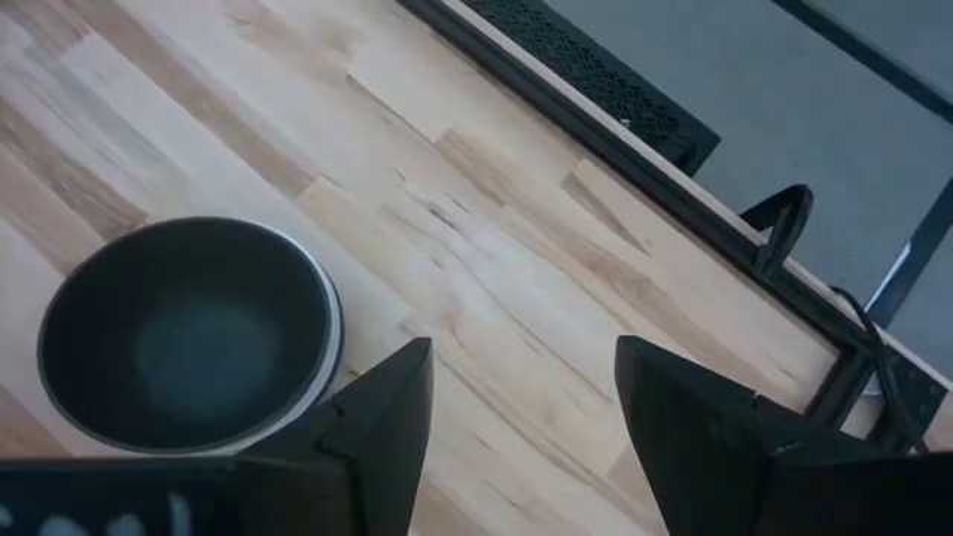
Does the black bowl at column 189, row 334 lie closer than 50 cm to the tips of the claw? Write 1 for yes and 0 for no.
1
